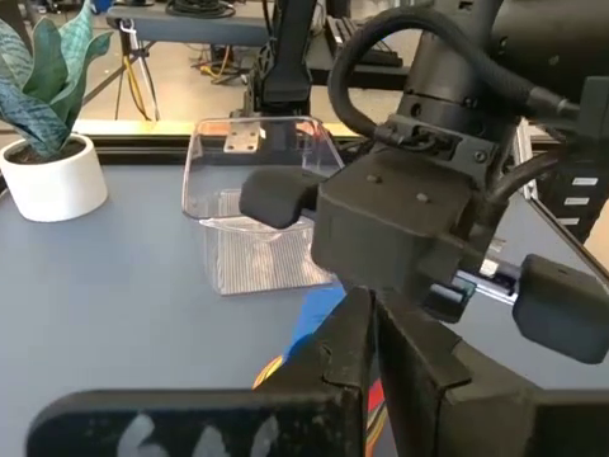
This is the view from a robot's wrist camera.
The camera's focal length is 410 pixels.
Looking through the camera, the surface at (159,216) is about 52cm away.
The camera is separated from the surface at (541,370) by 34cm.
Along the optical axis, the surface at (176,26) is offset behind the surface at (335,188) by 76cm.
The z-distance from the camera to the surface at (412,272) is 14cm.
